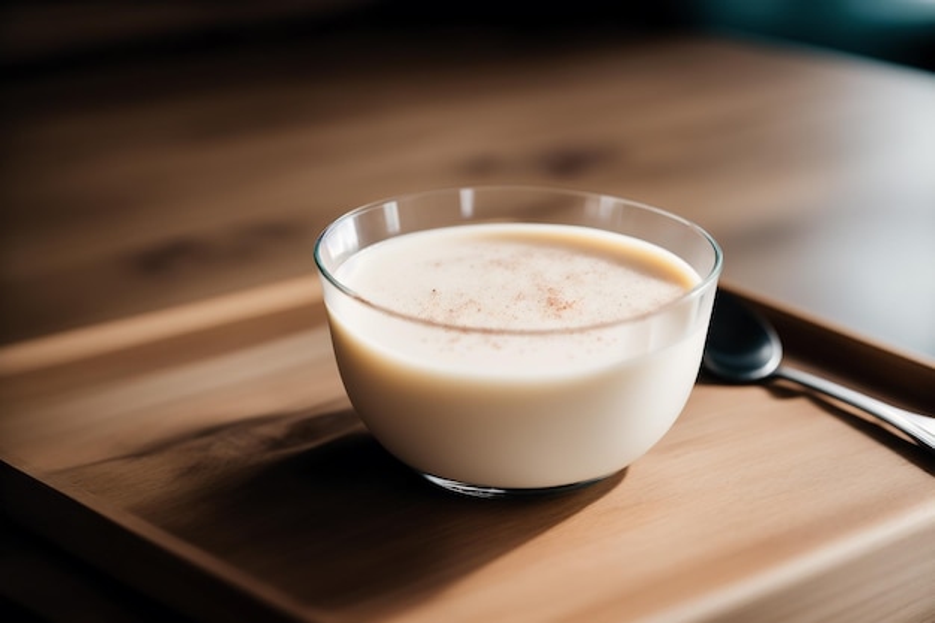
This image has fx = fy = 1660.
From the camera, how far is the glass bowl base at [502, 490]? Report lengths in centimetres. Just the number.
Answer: 46.2
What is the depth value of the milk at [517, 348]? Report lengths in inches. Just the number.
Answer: 17.1
